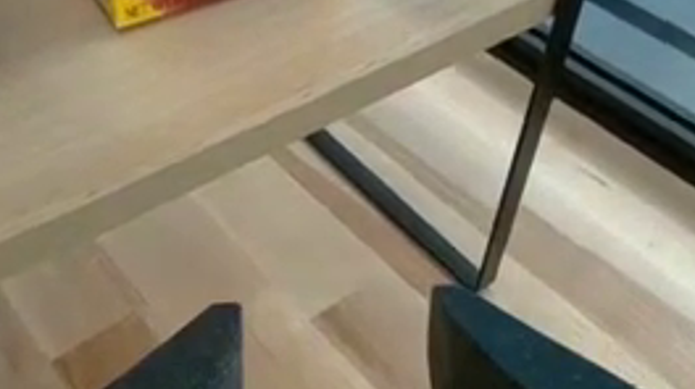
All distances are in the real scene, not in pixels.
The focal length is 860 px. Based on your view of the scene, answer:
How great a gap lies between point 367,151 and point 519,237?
82mm

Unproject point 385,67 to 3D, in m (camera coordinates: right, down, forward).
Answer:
(0.009, -0.033, 0.221)

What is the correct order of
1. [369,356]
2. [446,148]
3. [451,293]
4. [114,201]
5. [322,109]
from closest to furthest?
[451,293] < [114,201] < [322,109] < [369,356] < [446,148]

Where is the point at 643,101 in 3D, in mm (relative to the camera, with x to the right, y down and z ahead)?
(139, -45, 424)

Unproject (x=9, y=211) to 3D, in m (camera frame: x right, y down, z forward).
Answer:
(-0.073, 0.004, 0.178)

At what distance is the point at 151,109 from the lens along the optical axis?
202mm

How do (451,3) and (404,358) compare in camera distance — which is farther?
(404,358)

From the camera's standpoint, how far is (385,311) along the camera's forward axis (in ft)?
1.156

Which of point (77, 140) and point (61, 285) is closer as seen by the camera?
point (77, 140)

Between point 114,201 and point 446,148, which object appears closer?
point 114,201

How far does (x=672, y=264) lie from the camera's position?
37.9cm

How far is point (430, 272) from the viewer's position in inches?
14.52

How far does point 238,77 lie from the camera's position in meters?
0.213

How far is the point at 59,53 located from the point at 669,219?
0.938 feet

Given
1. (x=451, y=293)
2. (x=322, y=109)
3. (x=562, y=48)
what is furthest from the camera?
(x=562, y=48)

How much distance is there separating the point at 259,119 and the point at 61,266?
0.185 meters

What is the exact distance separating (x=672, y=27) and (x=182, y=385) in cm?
207.0

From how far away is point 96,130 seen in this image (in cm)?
19.7

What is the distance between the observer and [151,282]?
1.153 ft

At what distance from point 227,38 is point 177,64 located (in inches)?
0.66

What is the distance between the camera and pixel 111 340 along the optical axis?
330 millimetres

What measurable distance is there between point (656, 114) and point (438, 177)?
10.8 cm

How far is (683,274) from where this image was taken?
0.376 metres
